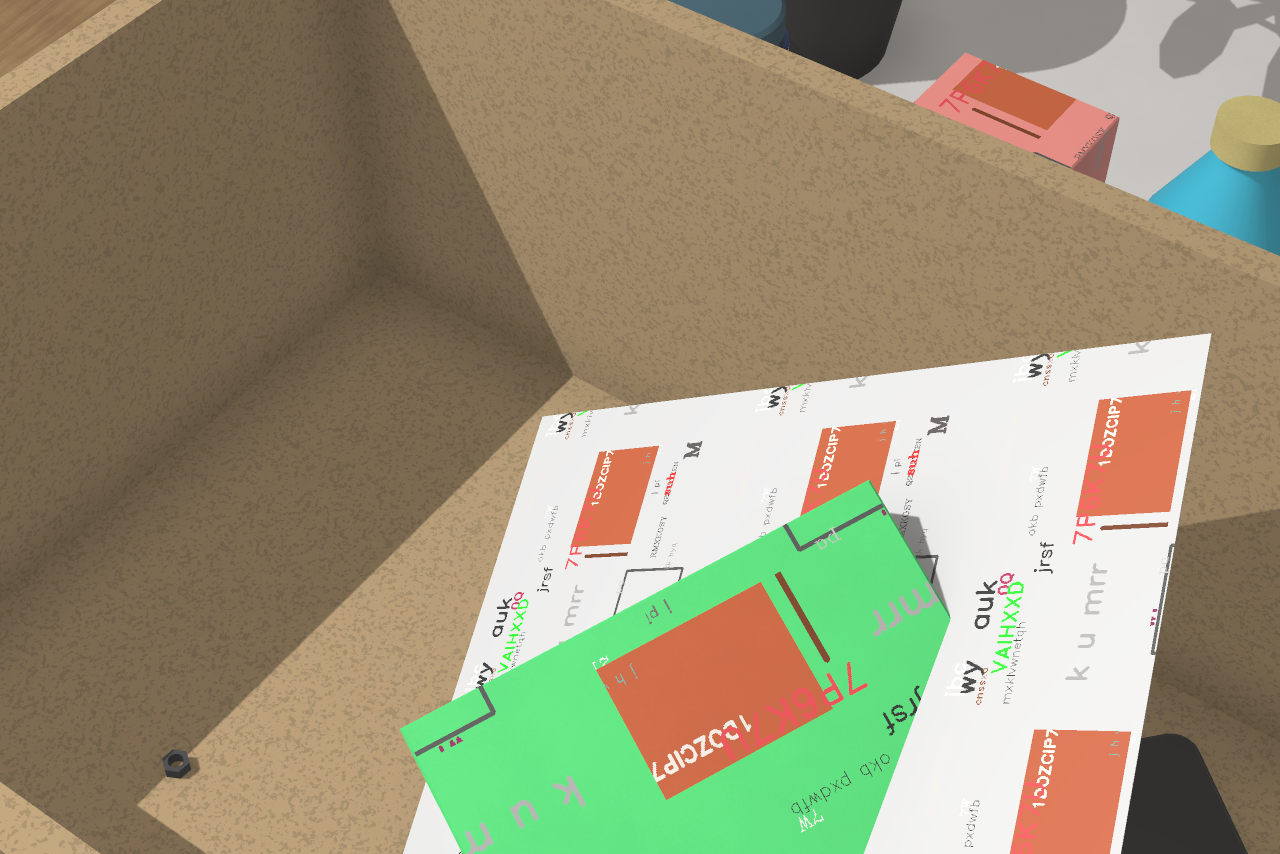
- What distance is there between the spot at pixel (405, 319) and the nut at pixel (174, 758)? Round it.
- Around 26 centimeters
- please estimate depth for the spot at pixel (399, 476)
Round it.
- Around 88 centimeters
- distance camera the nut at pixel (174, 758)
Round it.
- Around 78 centimeters
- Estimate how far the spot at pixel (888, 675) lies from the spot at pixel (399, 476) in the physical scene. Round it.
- Around 32 centimeters
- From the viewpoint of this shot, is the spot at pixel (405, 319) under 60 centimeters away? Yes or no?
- No
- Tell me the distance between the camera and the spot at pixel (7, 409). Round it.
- Around 78 centimeters
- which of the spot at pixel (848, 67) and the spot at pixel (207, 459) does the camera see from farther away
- The spot at pixel (848, 67)
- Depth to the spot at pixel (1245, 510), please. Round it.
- Around 72 centimeters
